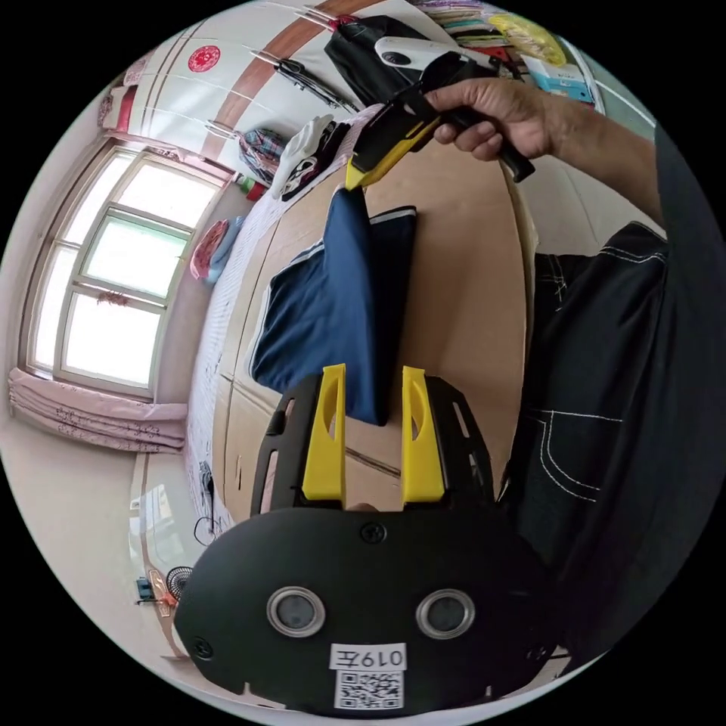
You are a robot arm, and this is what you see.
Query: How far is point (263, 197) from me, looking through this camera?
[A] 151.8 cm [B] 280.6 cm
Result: [A] 151.8 cm
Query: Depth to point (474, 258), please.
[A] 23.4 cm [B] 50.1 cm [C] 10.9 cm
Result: [A] 23.4 cm
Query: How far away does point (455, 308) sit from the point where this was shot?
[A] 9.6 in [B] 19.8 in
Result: [A] 9.6 in
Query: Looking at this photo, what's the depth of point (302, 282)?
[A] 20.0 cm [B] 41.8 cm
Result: [B] 41.8 cm
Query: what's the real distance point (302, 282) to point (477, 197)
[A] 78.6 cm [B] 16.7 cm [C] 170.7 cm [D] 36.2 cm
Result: [D] 36.2 cm
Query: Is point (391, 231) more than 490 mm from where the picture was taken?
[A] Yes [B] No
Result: [B] No
